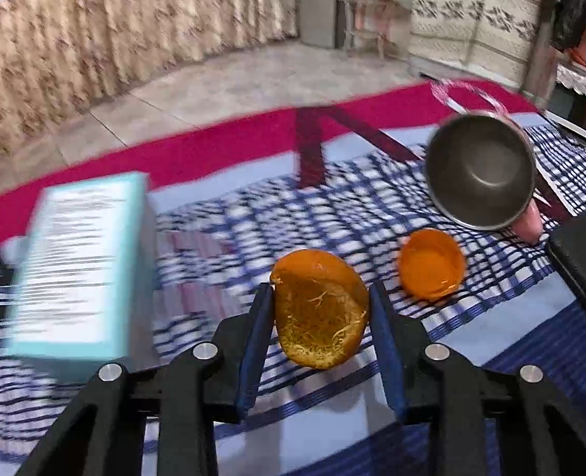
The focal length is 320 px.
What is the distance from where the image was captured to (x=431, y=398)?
6.1cm

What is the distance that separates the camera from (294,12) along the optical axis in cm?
228.5

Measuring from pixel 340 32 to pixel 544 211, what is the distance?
252.9cm

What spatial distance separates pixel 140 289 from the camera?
0.471 ft

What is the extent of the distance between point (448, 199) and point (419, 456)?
6.38 inches

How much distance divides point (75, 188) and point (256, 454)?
6.57 inches

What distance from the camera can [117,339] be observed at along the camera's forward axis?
11.0 cm

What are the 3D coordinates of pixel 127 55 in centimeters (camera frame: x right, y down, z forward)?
(-111.2, -115.3, 165.6)

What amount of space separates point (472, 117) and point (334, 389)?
0.171m

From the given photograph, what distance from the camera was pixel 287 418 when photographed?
0.130 meters

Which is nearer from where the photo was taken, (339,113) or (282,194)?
(282,194)

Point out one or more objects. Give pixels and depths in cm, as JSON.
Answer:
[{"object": "teal box", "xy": [80, 272], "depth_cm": 12.4}, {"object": "smaller orange peel", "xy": [431, 264], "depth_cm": 17.3}, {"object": "larger orange peel", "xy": [320, 319], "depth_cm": 10.6}]

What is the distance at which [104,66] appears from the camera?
157.9 centimetres

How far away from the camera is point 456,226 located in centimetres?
19.4

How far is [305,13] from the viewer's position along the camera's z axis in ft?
7.182

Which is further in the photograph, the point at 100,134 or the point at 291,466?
the point at 100,134

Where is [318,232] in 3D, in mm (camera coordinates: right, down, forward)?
(15, -4, 194)

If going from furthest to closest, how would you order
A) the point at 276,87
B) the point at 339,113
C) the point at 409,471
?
the point at 276,87 > the point at 339,113 > the point at 409,471
